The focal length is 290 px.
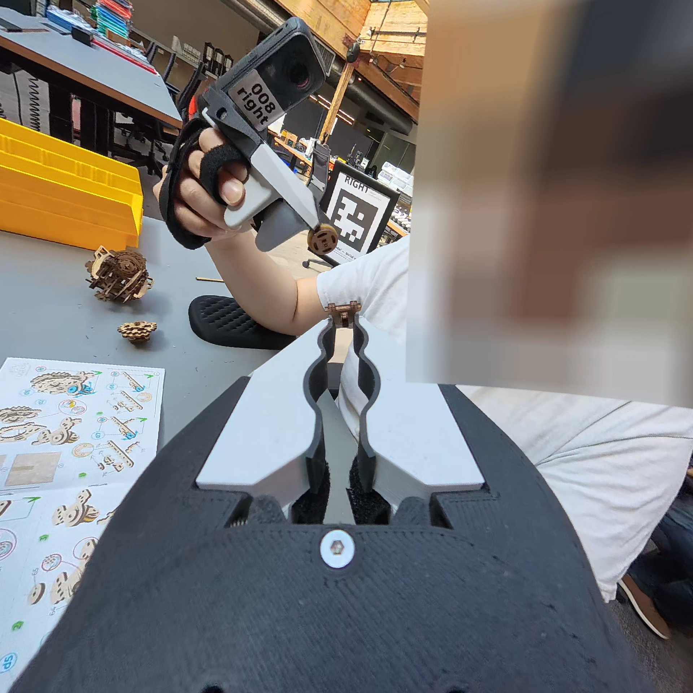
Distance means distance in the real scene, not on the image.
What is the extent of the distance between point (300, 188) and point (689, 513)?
70.66 inches

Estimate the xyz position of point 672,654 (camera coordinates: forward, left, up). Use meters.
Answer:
(1.248, -1.402, -1.323)

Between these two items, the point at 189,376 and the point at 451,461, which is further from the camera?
the point at 189,376

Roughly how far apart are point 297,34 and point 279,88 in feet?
0.12

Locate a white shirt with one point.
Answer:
(544, 469)

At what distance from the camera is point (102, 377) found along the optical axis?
336mm

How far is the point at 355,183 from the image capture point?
0.93 m

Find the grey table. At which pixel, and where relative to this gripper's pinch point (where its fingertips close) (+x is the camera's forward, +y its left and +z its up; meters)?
[48,311], offset (0.218, 0.379, 0.031)

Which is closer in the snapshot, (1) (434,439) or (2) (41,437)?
(1) (434,439)

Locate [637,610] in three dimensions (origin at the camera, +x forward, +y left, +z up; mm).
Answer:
(1310, -1314, -1190)

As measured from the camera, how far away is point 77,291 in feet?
1.36

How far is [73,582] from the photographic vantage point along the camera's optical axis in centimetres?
20.4

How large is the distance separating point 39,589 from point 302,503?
0.21m

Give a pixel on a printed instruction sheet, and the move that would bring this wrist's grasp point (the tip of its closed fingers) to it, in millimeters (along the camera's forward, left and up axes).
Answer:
(75, 431), offset (125, 259, -96)

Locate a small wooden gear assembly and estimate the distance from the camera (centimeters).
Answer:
[136, 330], 37.8 centimeters

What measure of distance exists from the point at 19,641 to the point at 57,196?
523 mm

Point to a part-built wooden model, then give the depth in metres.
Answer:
(118,273), 0.439 metres

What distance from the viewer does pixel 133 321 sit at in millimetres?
422

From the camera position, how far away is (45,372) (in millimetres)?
311

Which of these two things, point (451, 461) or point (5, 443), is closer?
point (451, 461)

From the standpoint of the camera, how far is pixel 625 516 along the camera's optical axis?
0.814ft

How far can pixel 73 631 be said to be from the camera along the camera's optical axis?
0.04 m

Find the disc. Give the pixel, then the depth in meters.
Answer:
(322,240), 0.194 meters
